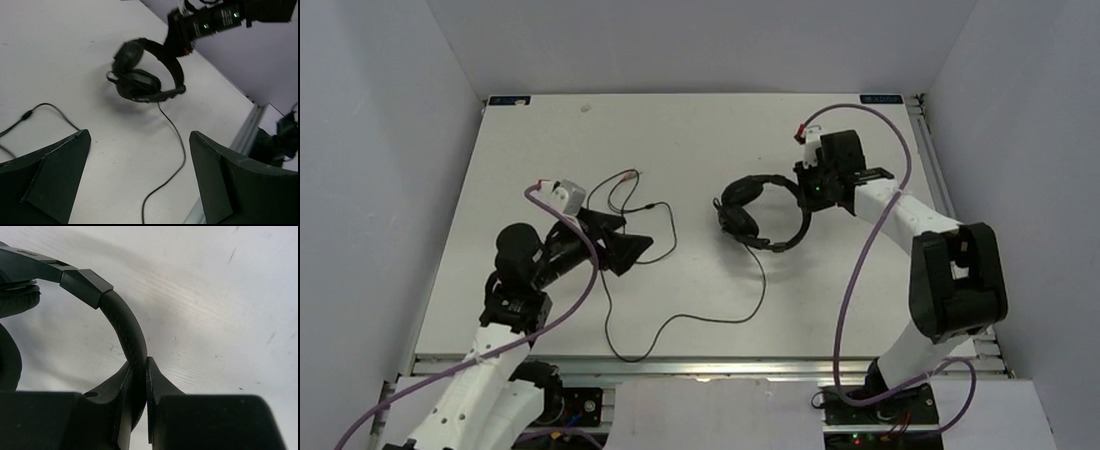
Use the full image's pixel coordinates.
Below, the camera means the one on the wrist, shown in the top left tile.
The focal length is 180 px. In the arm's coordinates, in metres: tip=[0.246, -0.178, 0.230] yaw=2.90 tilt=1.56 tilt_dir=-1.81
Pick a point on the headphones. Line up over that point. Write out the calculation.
Headphones: at (140, 79)
Spot straight below the gripper: (93, 197)
Offset right in the image ≈ 0.035 m
Offset up in the image ≈ 0.196 m
Image right, in the arm's axes = (cos(yaw), sin(yaw)) = (cos(2.90), sin(2.90)) = (-0.971, 0.239)
Image up, in the arm's axes = (-sin(yaw), cos(yaw)) = (-0.239, -0.971)
Move = offset right × image right + offset up × image up = 0.035 × (-0.971, 0.239) + 0.196 × (-0.239, -0.971) = (-0.081, -0.182) m
Target = tip + move = (0.246, -0.178) + (-0.081, -0.182) = (0.165, -0.360) m
Length of the move = √((-0.081)² + (-0.182)²) = 0.199 m
Lined up before the move (within 0.02 m)? 0.199 ≥ 0.02, so no
